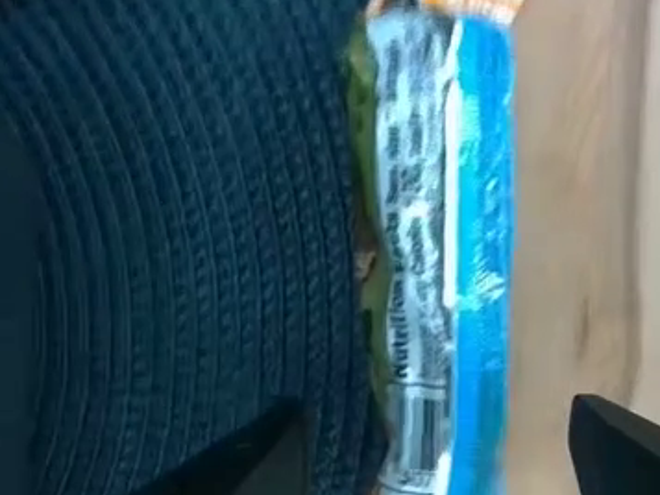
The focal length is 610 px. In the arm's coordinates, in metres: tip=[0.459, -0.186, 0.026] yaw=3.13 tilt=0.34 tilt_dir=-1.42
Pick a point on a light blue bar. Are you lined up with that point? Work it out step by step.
Light blue bar: at (440, 311)
Where the gripper would land: (454, 427)
Error right in the image ≈ -0.003 m
Error up in the image ≈ 0.021 m
Image right, in the arm's axes = (cos(yaw), sin(yaw)) = (cos(3.13), sin(3.13)) = (-1.000, 0.012)
Image up, in the arm's axes = (-sin(yaw), cos(yaw)) = (-0.012, -1.000)
Move = error right × image right + error up × image up = -0.003 × (-1.000, 0.012) + 0.021 × (-0.012, -1.000) = (0.003, -0.021) m
Goal = tip + move = (0.459, -0.186) + (0.003, -0.021) = (0.462, -0.207) m
Length of the move = √(0.003² + (-0.021)²) = 0.021 m
Lined up (within 0.02 m)? 0.021 ≥ 0.02, so no
